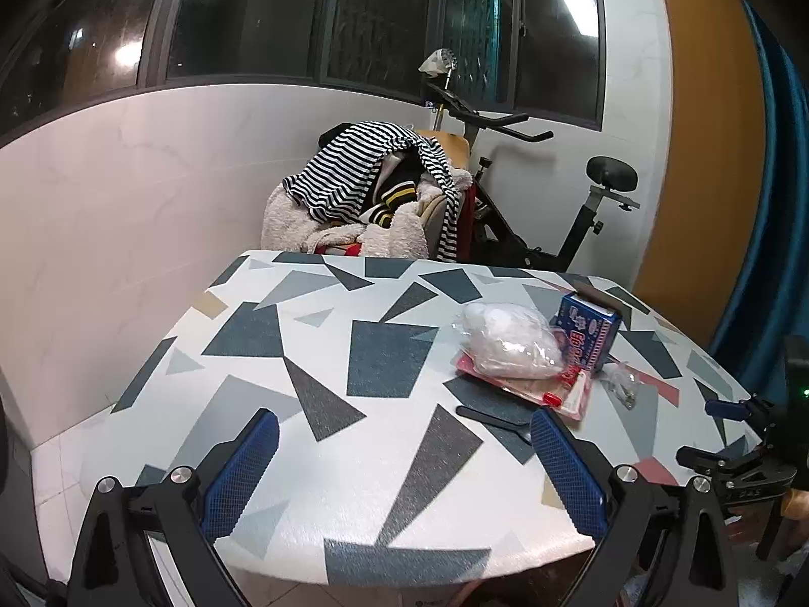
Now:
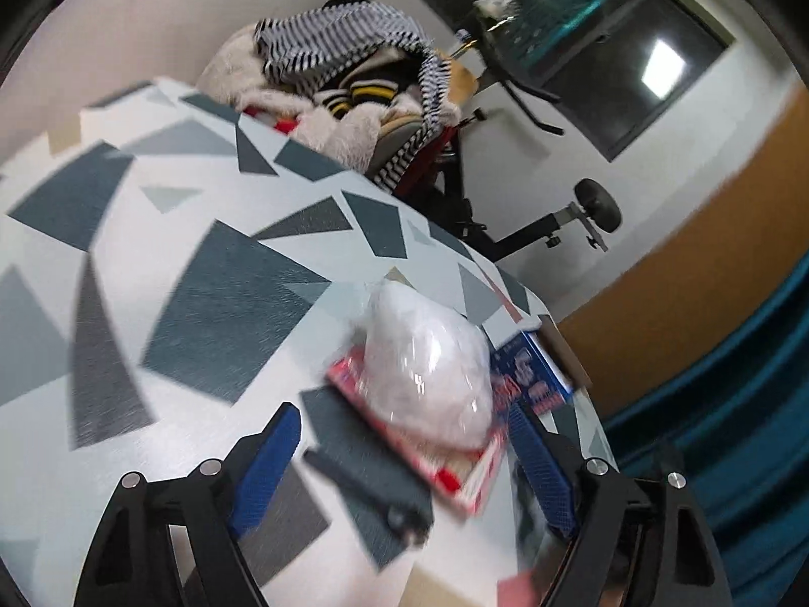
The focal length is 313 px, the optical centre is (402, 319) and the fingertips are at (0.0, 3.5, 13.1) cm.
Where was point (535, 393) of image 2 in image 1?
[592, 330]
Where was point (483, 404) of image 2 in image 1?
[548, 344]
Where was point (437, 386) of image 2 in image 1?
[510, 340]
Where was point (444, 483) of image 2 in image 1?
[549, 403]
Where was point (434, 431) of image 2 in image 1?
[521, 365]
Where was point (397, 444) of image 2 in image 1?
[511, 390]
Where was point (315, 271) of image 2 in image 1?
[426, 325]
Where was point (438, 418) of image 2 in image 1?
[522, 359]
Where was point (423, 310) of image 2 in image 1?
[489, 308]
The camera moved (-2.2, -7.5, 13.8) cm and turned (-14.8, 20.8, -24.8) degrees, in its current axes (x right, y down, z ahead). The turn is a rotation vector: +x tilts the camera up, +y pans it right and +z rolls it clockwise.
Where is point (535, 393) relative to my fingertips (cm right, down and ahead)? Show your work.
In image 1: (592, 330)
Lens distortion: too large to triangulate
Estimated depth ≈ 25.6 cm
Right of the camera ≈ 12.0 cm
Down from the camera ≈ 6.6 cm
Offset = (right, down, depth) - fingertips = (12.0, 6.6, 25.6) - (0.0, 3.5, 13.1) = (12.0, 3.1, 12.5) cm
Between the fingers? no
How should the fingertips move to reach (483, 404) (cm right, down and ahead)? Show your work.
In image 1: (548, 344)
Lens distortion: small
With the camera's turn undone = (548, 344) rotated by (14.8, -20.8, 24.8) degrees = (423, 296)
Disparity in y = 296 - 404 = -108 px
Pixels from centre = 296 - 319 = -23 px
Depth = (focal length · move down - pixels from centre · move ahead) / disparity = (313 · (-7.5) - (-23) · 13.8) / (-108) = (-2347.5 - (-317.4)) / (-108) = -2030.1 / (-108) = 18.8 cm
Right of the camera ≈ 5.1 cm
Down from the camera ≈ 5.3 cm
Offset = (right, down, depth) - fingertips = (5.1, 5.3, 18.8) - (0.0, 3.5, 13.1) = (5.1, 1.8, 5.7) cm
Between the fingers? no
